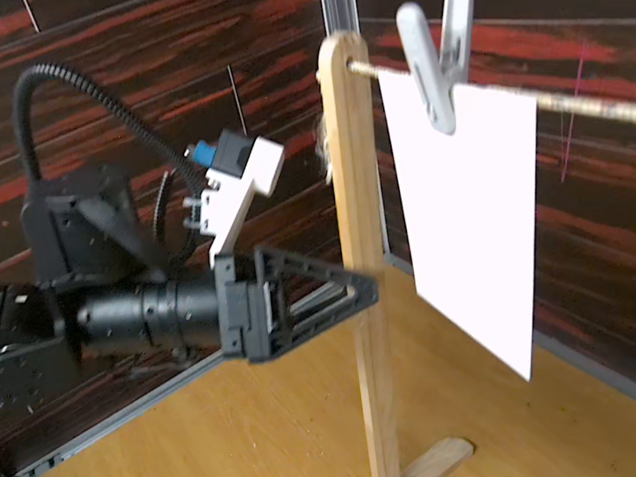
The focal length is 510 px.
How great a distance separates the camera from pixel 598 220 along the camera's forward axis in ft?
2.021

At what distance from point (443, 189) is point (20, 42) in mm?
556

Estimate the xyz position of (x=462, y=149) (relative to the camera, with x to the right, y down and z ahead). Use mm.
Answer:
(71, -42, 279)

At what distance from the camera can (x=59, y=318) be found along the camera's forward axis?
31.8cm

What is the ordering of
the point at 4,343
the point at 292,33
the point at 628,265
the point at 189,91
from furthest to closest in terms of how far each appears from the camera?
the point at 292,33 > the point at 189,91 > the point at 628,265 > the point at 4,343

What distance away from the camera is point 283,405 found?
708mm

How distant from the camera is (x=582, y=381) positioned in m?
0.664

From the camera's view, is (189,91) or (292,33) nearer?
(189,91)

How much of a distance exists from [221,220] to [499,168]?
185 millimetres

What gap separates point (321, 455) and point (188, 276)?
1.225 ft

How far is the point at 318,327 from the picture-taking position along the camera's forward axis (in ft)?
1.101

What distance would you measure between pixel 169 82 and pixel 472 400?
0.567 metres

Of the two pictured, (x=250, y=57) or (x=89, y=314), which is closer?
(x=89, y=314)

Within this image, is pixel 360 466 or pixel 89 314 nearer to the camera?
pixel 89 314

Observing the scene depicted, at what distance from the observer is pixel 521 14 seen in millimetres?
590

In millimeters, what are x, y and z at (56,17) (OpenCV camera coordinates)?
(-326, -253, 610)

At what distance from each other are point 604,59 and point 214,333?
44.5 cm

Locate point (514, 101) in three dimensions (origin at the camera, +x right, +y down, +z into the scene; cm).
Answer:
(8.2, -5.4, 23.8)

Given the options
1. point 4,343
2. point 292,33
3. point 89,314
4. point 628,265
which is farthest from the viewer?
point 292,33

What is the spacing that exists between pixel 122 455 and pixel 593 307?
0.641 meters

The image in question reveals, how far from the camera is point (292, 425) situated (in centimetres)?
67.7

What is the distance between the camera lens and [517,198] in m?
0.261

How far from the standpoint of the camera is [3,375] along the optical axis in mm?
308
